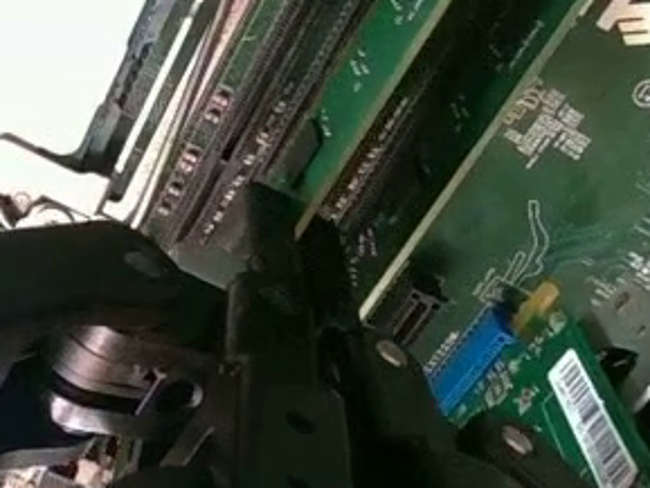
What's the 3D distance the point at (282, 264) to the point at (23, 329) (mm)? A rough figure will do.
52
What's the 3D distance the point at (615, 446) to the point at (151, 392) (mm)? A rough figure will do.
73
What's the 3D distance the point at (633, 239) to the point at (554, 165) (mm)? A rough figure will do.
24
